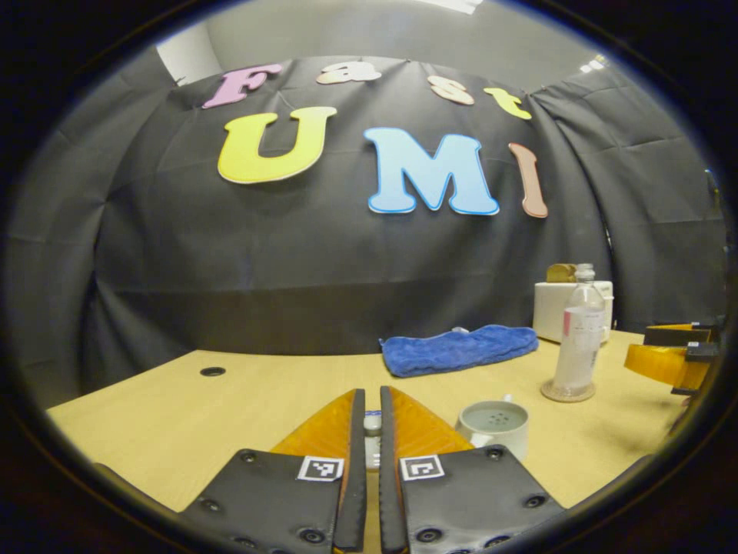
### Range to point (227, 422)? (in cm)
24.2 centimetres.

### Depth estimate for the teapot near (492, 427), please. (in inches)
6.7 inches.

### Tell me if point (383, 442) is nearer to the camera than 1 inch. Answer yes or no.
No.

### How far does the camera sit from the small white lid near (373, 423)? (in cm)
9.3 centimetres.

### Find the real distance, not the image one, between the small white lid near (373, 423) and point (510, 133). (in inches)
44.2 inches.

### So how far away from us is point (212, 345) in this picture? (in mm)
574 millimetres.

